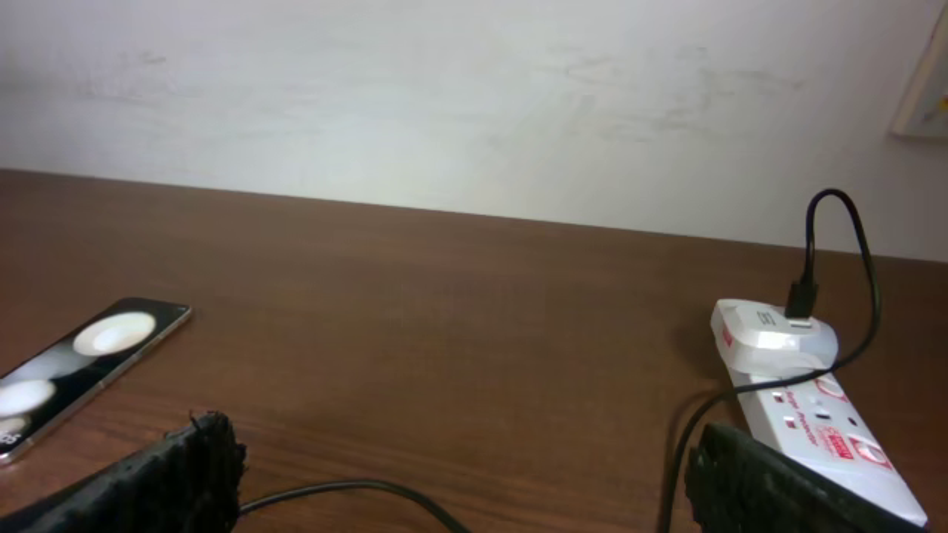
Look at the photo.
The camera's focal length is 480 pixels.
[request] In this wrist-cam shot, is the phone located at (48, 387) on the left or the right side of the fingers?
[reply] Left
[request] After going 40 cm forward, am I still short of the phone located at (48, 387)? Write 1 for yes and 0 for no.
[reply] 0
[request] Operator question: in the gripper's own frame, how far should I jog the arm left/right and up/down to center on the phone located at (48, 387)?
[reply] 29.8 cm to the left / 14.7 cm down
